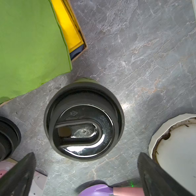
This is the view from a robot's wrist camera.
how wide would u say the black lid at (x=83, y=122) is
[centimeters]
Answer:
7.5
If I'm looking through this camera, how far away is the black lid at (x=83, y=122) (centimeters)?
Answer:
10.4
